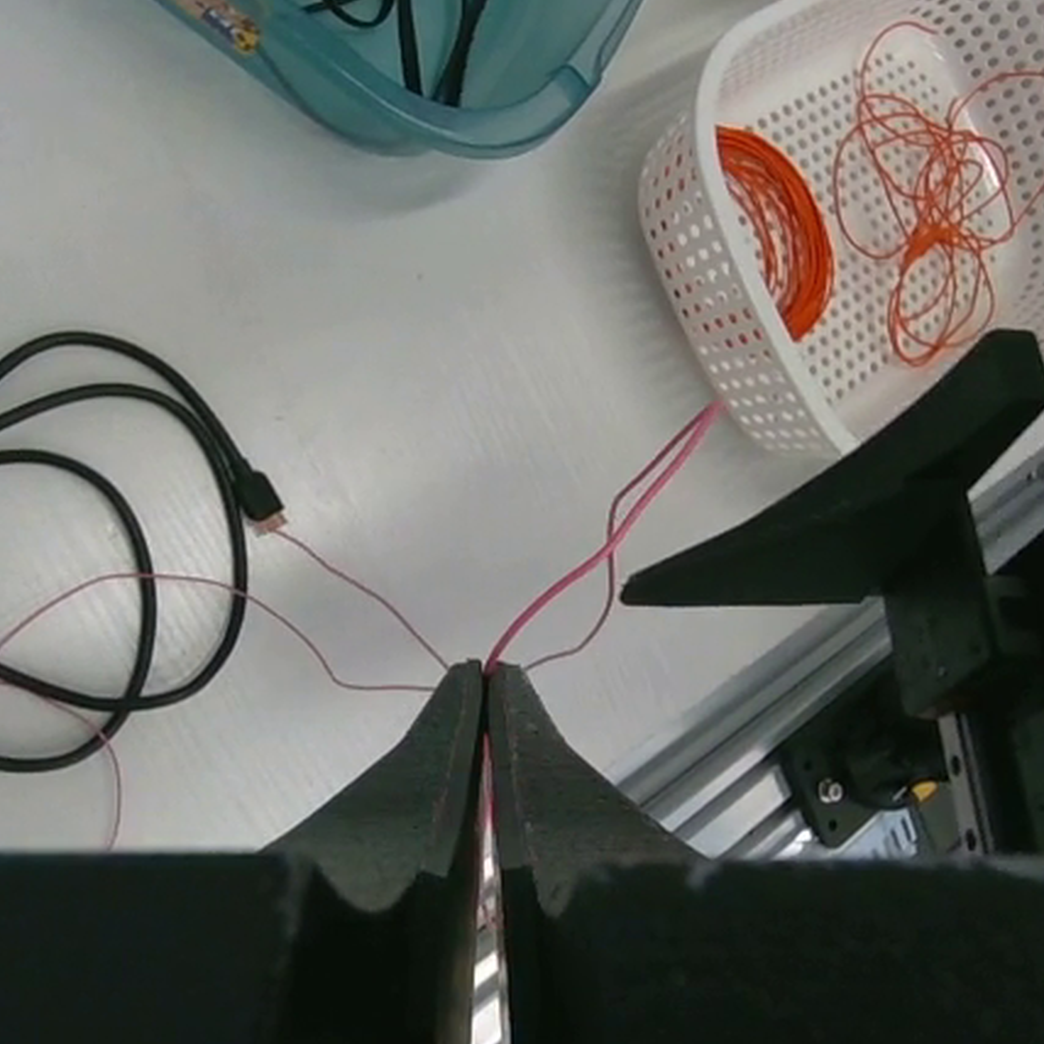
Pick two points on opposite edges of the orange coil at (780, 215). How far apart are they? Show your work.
Actual size ≈ 11.4 cm
Endpoints: (746, 130), (821, 316)
Apparent size = √((821 - 746)² + (316 - 130)²) = 201 px
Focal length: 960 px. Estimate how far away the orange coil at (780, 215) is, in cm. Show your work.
Distance from the camera = focal length × actual size / apparent size = 960 × 11.4 / 201 = 54.4 cm
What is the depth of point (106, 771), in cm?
38.3
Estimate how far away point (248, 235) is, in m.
0.421
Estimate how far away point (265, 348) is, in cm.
42.2
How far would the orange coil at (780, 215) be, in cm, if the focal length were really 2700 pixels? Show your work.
Distance from the camera = focal length × actual size / apparent size = 2700 × 11.4 / 201 = 153.1 cm
